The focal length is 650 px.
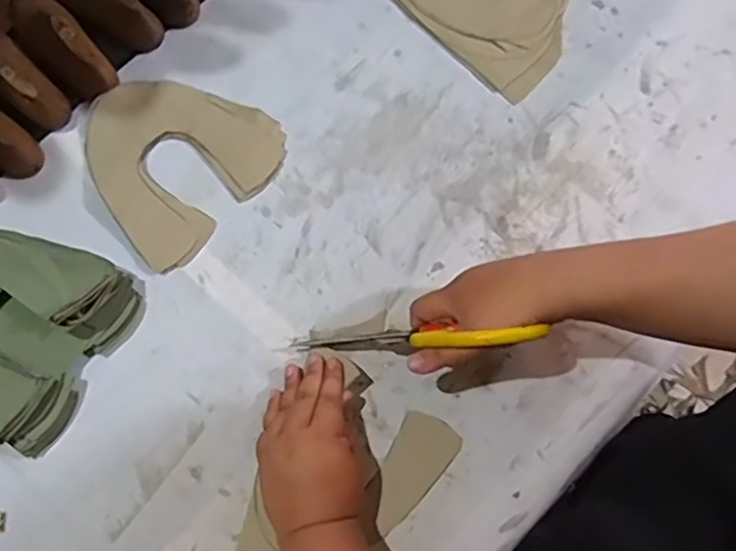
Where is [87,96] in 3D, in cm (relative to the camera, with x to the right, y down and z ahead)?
(-26.5, -16.6, 61.9)

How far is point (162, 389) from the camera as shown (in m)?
0.552

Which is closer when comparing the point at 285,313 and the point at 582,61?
the point at 285,313

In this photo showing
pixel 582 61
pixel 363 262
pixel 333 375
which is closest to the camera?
pixel 333 375

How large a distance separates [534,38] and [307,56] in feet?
0.734

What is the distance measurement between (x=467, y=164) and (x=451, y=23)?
146 millimetres

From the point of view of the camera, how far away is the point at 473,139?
2.104 feet

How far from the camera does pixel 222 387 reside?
21.87 inches

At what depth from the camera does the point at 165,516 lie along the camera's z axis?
1.709ft

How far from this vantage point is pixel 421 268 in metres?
0.599

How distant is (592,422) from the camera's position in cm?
55.9

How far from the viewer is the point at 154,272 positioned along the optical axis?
58.3 cm

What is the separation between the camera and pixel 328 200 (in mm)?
615

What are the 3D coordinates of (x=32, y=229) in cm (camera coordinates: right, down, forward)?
(-30.7, -4.0, 58.7)

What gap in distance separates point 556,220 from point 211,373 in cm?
34.4

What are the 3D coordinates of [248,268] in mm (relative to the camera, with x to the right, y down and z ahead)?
(-110, -5, 592)

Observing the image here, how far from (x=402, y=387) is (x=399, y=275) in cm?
10.3

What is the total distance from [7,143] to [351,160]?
0.306 metres

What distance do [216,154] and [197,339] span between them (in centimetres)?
17.8

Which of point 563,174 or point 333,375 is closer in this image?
point 333,375

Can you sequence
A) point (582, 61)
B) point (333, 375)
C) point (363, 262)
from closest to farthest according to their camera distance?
point (333, 375)
point (363, 262)
point (582, 61)

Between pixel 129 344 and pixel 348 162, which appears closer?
pixel 129 344

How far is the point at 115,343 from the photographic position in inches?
22.06
